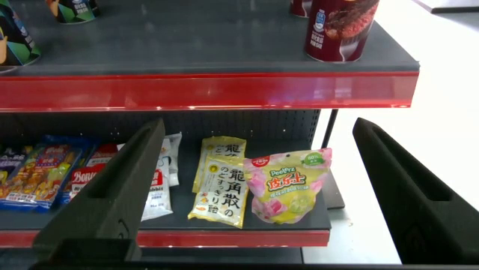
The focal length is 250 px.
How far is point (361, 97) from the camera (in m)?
0.275
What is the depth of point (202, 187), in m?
0.634
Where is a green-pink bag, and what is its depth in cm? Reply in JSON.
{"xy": [288, 184], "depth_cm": 52.2}
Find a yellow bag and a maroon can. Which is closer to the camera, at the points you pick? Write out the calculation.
Yellow bag: at (221, 187), depth ≈ 63.6 cm
Maroon can: at (340, 27), depth ≈ 24.7 cm
Comparison: 24.7 < 63.6
Closer to the camera: maroon can
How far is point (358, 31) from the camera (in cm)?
25.0
